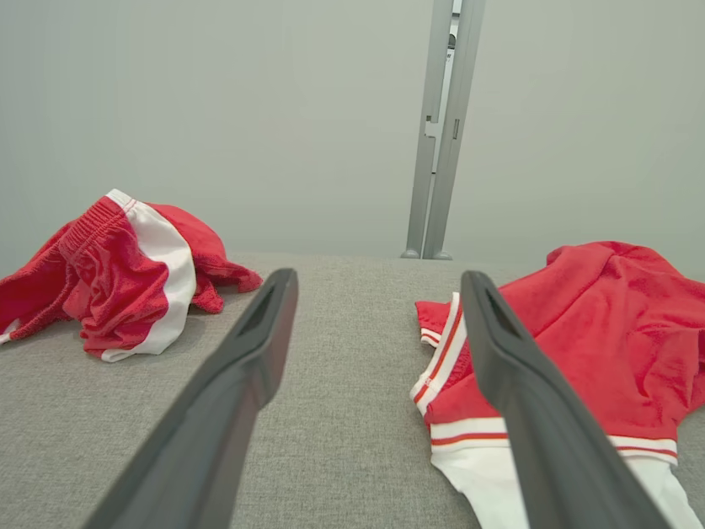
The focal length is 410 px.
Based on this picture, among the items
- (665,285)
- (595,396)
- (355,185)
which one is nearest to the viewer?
(595,396)

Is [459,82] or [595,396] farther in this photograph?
[459,82]

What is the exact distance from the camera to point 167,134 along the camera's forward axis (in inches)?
29.02

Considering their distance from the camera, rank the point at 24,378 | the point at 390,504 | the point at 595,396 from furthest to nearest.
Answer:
the point at 24,378 > the point at 595,396 > the point at 390,504

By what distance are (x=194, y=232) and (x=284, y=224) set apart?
45.0 centimetres

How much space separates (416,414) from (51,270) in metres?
0.298

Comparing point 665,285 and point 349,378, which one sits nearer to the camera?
point 349,378

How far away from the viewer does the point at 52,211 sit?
2.609 feet

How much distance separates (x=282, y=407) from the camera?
280 millimetres

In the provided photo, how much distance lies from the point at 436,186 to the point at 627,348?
0.514 m

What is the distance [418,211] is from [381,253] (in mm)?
114

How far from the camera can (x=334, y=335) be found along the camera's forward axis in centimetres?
35.0

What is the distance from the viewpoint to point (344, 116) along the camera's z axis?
728 mm

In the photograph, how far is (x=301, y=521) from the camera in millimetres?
216

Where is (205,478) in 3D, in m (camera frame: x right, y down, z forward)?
(-0.022, 0.032, 0.061)

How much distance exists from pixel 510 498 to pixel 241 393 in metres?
0.199

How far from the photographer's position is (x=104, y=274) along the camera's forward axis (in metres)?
0.285

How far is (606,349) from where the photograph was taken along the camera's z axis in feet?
0.967

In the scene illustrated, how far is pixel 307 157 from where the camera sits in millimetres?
758

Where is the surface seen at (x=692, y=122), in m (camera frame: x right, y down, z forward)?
(0.636, -0.266, 0.728)

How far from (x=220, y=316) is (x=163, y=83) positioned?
0.523 metres

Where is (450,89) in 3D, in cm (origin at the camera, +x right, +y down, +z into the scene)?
(17.1, -30.7, 71.0)

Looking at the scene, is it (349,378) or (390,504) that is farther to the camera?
(349,378)
